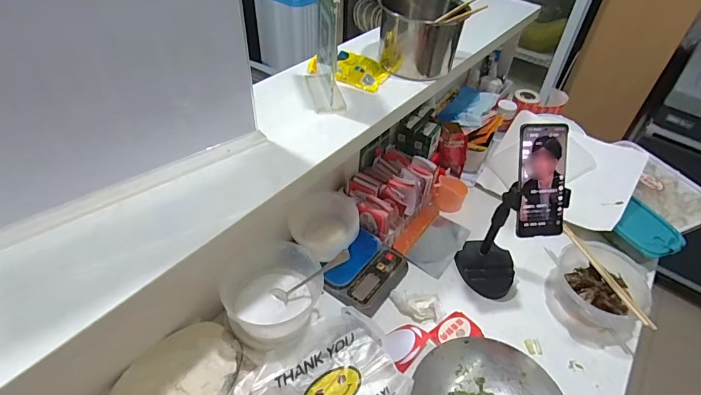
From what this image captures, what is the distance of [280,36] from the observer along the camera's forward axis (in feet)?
7.333

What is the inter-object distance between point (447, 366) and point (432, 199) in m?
0.377

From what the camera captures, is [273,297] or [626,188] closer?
[273,297]

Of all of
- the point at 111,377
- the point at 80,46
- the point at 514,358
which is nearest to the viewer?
the point at 80,46

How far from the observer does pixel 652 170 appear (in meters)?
0.985

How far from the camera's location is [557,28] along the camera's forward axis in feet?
5.924

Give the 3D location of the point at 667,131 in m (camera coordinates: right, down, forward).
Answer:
(1.110, -0.231, 1.377)

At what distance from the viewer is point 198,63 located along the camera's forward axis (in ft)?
1.461

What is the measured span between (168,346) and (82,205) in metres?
0.258

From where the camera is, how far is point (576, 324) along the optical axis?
69.2cm

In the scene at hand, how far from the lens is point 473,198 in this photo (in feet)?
2.973

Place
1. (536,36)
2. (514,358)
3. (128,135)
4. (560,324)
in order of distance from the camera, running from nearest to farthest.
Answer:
1. (128,135)
2. (514,358)
3. (560,324)
4. (536,36)

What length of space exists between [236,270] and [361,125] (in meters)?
0.282

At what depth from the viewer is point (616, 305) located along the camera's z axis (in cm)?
69.0

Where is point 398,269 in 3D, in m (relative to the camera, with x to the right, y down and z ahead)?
(0.087, 0.130, 0.732)

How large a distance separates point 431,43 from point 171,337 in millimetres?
615

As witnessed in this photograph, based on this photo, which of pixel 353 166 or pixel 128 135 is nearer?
pixel 128 135

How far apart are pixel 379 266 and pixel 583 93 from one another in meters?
1.665

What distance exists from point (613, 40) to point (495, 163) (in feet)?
3.895

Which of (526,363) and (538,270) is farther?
(538,270)

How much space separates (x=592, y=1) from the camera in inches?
59.50

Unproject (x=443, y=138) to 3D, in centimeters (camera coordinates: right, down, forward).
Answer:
(20.7, -13.1, 88.7)

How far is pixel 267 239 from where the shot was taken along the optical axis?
0.640 metres
